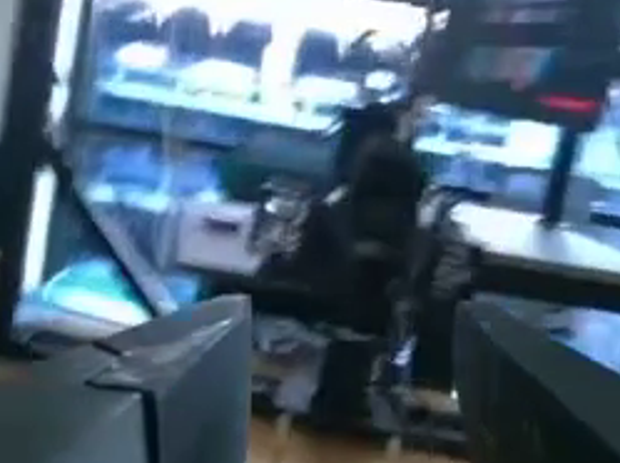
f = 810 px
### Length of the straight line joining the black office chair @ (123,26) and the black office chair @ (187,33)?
30.3 cm

